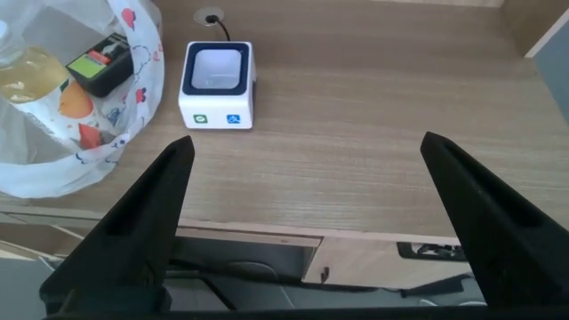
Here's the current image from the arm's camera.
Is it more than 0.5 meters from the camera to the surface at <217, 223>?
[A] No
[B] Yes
[A] No
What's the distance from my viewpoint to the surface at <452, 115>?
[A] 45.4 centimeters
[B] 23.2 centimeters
[A] 45.4 centimeters
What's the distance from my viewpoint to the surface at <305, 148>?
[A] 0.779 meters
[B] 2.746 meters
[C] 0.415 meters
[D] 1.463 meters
[C] 0.415 meters
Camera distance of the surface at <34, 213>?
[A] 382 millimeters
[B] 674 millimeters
[A] 382 millimeters
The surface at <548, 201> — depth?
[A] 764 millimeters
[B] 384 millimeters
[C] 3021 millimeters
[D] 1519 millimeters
[B] 384 millimeters
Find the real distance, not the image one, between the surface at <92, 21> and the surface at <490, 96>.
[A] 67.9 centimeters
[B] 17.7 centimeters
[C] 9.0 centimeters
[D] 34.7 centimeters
[A] 67.9 centimeters
